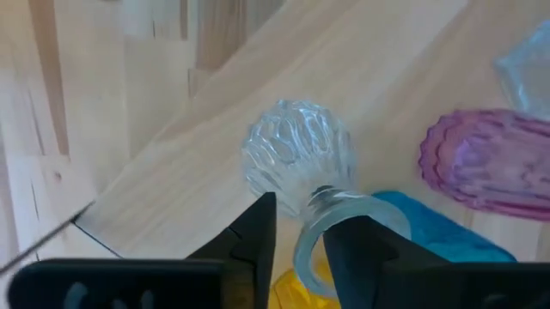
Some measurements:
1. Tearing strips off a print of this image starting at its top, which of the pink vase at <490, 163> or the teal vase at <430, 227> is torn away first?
the pink vase
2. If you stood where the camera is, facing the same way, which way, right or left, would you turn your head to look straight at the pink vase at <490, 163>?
right
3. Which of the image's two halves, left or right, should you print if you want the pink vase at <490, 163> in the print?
right
